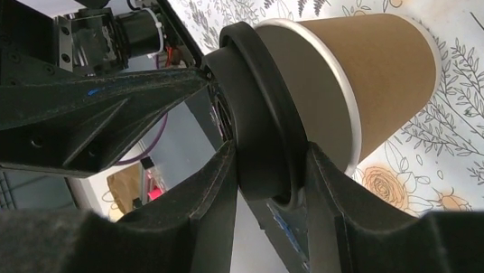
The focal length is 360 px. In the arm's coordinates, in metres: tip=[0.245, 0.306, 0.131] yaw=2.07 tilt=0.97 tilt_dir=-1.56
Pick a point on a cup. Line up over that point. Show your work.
Cup: at (358, 74)
Spot straight below the gripper: (425, 81)
Offset right in the image ≈ 0.009 m, ignoring height (the point only appears left of the landing spot because of the viewpoint)
Offset up in the image ≈ 0.026 m
Image right, in the arm's axes = (cos(yaw), sin(yaw)) = (cos(2.07), sin(2.07)) = (-0.479, 0.878)
Image up, in the arm's axes = (-sin(yaw), cos(yaw)) = (-0.878, -0.479)
Move = offset right × image right + offset up × image up = 0.009 × (-0.479, 0.878) + 0.026 × (-0.878, -0.479) = (-0.027, -0.005) m
New position = tip + move = (0.245, 0.306) + (-0.027, -0.005) = (0.218, 0.301) m
Length of the move = √((-0.027)² + (-0.005)²) = 0.027 m
Lined up before moving (within 0.02 m)? 0.027 ≥ 0.02, so no
